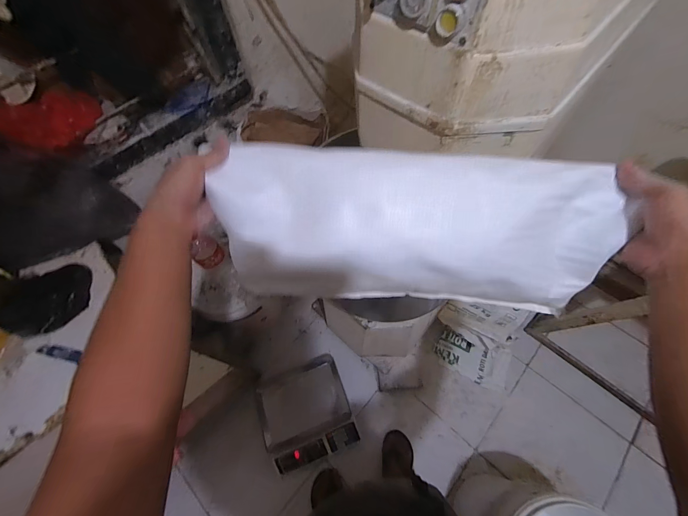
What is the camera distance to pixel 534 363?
1.25 m

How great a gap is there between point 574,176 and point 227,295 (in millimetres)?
1039

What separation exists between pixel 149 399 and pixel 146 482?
54mm

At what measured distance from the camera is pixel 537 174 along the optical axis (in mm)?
306

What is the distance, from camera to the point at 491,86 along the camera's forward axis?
0.38 metres

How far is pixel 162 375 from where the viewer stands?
0.811 feet

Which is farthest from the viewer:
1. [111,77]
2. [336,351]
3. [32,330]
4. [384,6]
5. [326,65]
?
[336,351]

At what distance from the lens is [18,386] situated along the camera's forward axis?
61.4cm

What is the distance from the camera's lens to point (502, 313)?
1168 mm

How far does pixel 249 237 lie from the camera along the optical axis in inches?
13.54

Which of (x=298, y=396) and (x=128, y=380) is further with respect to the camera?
(x=298, y=396)

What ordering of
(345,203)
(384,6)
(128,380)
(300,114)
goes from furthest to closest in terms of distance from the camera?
(300,114), (384,6), (345,203), (128,380)

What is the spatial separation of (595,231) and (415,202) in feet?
0.71

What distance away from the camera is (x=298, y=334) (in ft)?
4.47

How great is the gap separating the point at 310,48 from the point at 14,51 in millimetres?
719

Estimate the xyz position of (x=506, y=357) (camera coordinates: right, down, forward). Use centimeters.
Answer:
(67.3, 41.4, 122.7)

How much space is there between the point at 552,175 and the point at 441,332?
1074 millimetres

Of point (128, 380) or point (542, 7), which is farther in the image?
point (542, 7)

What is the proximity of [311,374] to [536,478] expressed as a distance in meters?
0.94

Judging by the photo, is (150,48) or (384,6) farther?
(150,48)

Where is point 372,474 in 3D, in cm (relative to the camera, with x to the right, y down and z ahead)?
(10.3, 79.3, 108.2)

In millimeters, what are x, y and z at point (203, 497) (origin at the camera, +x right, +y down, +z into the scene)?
(-524, 896, 1105)

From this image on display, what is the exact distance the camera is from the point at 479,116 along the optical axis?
415mm
